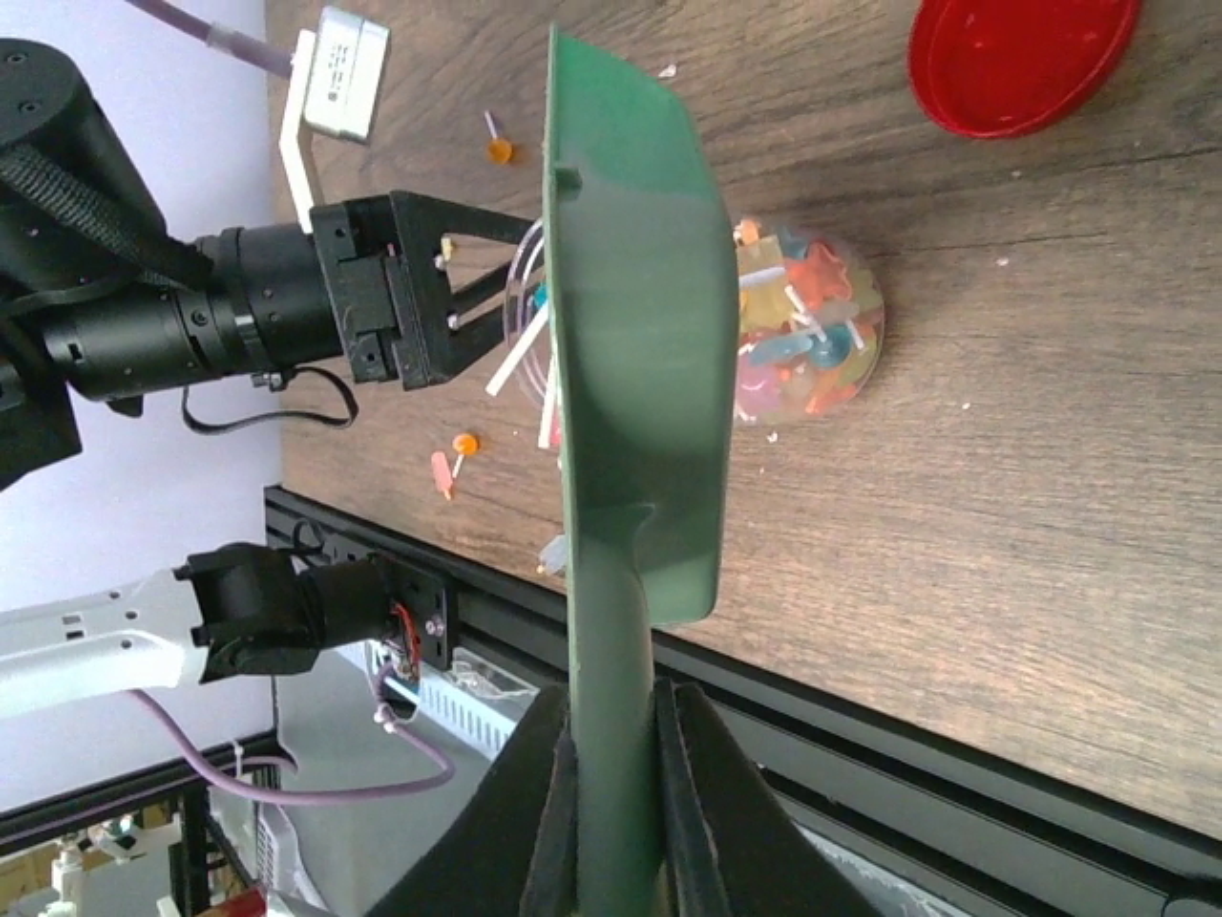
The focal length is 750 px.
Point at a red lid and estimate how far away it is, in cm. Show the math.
Pixel: (999, 67)
Endpoints: (909, 68), (1112, 68)
Apparent span = 1112 − 909 = 203 px
Actual span ≈ 6.1 cm
Distance from the camera = focal length × actual span / apparent span = 750 × 6.1 / 203 = 22.5 cm
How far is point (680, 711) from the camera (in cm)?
8.2
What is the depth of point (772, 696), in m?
0.330
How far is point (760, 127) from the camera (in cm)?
31.1
